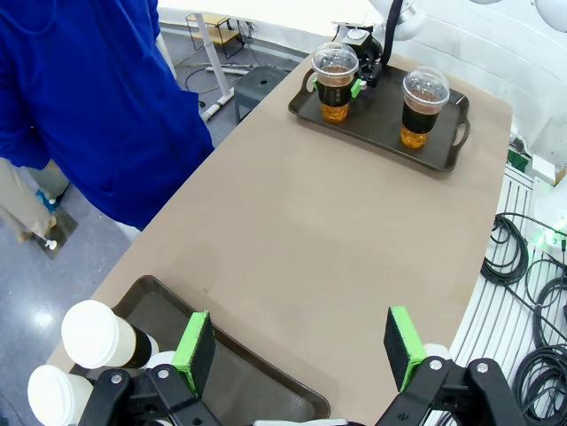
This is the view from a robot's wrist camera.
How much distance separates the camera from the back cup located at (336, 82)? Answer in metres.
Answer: I'd estimate 0.579 m.
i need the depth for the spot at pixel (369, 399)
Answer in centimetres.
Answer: 42.5 cm or so.
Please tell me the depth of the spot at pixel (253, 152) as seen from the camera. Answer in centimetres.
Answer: Approximately 67.5 cm.
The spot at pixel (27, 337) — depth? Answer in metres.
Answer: Roughly 1.363 m.
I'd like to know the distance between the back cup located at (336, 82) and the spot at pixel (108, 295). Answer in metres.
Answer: The distance is about 0.600 m.
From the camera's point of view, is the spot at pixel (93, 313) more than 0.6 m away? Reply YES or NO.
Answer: NO
